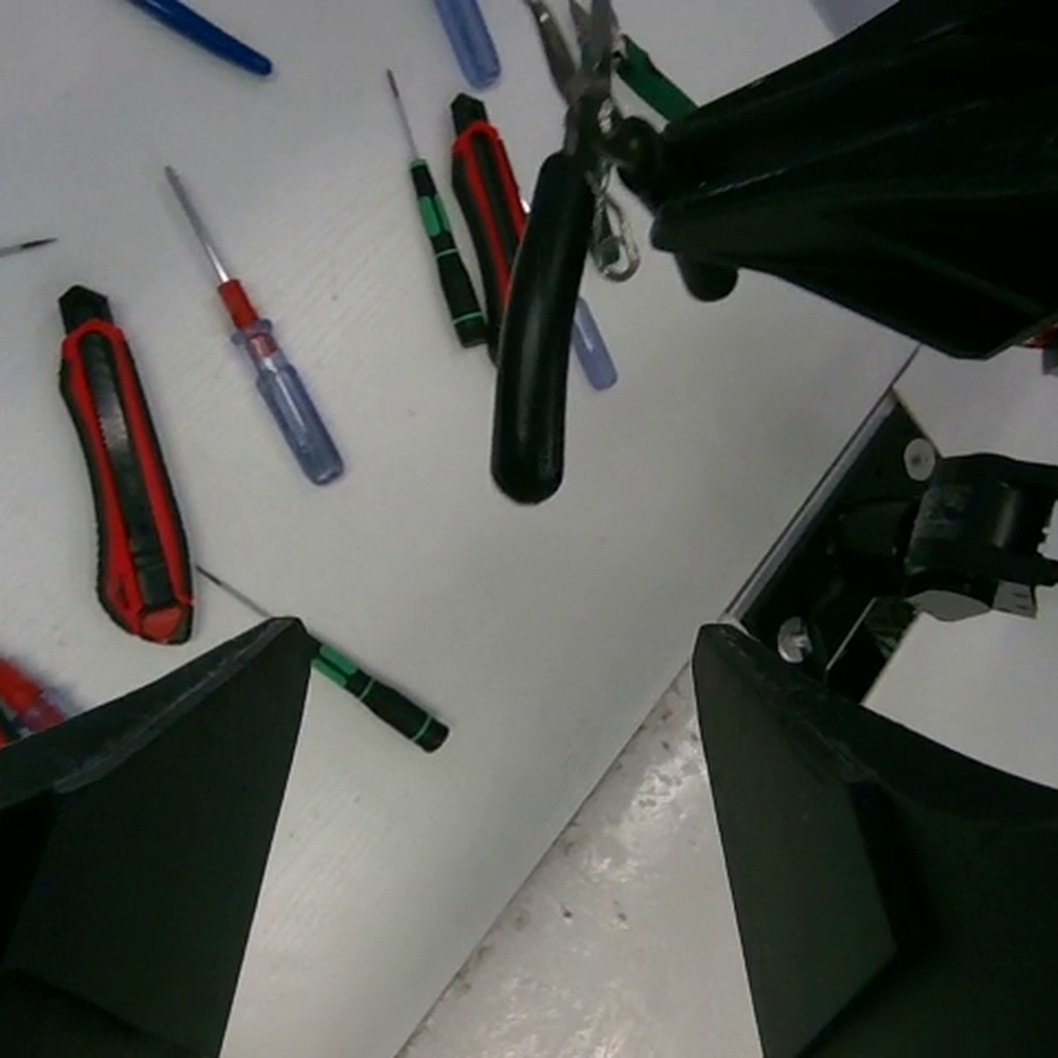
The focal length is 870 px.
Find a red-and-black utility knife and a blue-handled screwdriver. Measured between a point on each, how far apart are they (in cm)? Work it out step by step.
Red-and-black utility knife: at (146, 567), depth ≈ 37.2 cm
Blue-handled screwdriver: at (283, 391), depth ≈ 40.1 cm
Gap in the image plane ≈ 9.6 cm
Depth gap = 40.1 − 37.2 = 2.9 cm
Distance = √(gap in the image plane² + depth gap²) = √(9.6² + 2.9²) = 10.0 cm
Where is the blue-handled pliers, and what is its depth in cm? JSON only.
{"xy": [210, 38], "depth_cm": 39.3}
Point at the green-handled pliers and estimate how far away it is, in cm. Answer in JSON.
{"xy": [635, 67], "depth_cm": 48.8}
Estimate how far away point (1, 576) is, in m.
0.36
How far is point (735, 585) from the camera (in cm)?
53.1
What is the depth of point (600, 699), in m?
0.49
